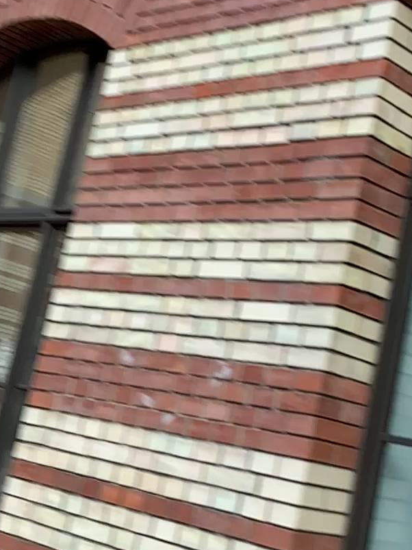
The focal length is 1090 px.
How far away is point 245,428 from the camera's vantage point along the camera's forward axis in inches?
138

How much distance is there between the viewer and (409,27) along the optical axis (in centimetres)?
365

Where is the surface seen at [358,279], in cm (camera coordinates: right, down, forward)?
(50, 1, 352)

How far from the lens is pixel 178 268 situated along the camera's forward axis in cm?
392

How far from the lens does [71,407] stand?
416 centimetres

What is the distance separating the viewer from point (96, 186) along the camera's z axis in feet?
14.4

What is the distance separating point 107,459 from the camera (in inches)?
155

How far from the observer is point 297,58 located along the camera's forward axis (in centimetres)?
377

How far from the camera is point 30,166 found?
196 inches

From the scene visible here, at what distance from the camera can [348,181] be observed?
3.53 m
